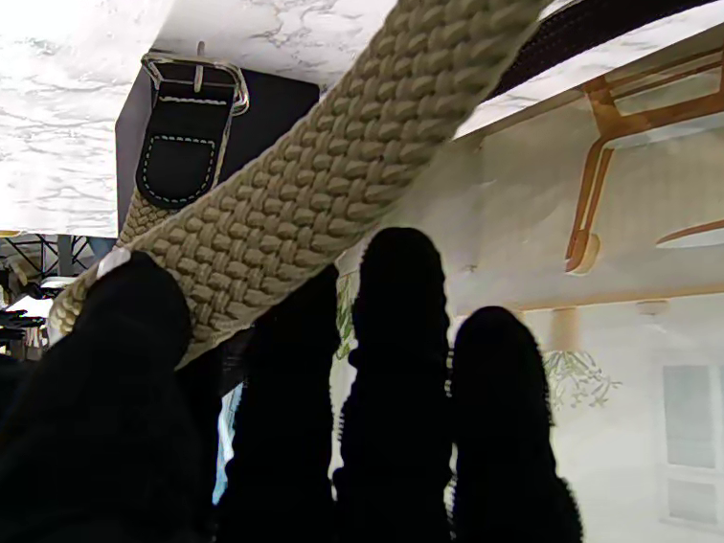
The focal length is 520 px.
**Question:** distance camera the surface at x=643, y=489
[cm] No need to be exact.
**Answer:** 56 centimeters.

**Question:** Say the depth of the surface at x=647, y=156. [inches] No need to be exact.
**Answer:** 25 inches.

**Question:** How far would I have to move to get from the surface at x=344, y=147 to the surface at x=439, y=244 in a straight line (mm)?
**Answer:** 698 millimeters.

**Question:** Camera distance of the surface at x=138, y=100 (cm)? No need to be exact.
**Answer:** 40 centimeters.

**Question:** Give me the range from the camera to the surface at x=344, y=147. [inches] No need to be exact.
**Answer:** 4 inches.

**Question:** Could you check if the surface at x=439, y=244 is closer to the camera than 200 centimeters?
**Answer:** Yes.

